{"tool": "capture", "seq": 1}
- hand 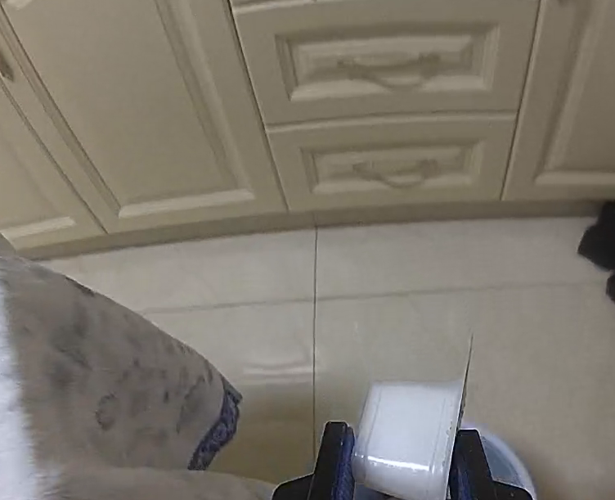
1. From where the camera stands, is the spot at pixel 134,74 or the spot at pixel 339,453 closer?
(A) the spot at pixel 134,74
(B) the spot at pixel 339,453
B
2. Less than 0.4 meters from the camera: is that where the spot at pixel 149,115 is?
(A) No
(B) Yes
A
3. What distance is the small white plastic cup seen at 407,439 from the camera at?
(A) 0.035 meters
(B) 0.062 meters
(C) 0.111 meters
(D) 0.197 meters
C
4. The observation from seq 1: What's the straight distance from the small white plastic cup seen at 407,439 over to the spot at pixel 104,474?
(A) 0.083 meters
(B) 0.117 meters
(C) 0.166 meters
B
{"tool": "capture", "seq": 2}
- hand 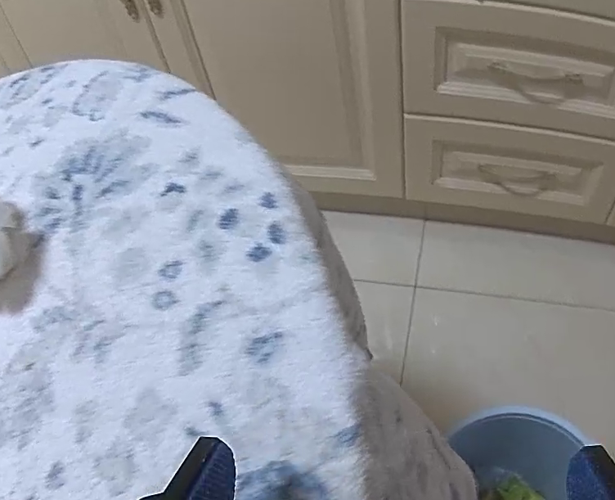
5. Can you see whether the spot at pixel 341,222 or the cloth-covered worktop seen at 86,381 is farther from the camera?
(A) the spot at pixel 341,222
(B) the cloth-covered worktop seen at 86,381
A
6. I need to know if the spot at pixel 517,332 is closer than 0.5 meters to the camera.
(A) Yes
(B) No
B
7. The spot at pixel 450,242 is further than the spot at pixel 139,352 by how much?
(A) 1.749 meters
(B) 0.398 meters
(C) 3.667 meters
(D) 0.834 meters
D
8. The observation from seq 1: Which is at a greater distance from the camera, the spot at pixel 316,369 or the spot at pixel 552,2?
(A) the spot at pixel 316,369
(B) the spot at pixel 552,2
A
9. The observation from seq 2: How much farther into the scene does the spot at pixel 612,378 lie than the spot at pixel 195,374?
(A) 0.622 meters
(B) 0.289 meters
A
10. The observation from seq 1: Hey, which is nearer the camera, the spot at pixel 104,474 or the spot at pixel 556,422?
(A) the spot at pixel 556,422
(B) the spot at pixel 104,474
B
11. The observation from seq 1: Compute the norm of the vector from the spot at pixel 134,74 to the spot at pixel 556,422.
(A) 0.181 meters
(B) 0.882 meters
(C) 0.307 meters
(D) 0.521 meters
B
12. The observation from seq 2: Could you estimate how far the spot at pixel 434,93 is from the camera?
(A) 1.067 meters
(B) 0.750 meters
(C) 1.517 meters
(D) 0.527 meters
B
